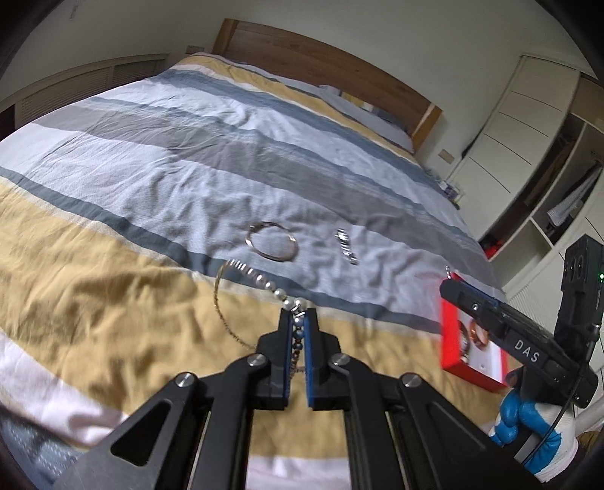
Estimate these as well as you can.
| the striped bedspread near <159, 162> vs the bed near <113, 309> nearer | the bed |
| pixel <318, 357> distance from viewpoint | 0.082m |
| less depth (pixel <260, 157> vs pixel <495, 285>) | pixel <260, 157> |
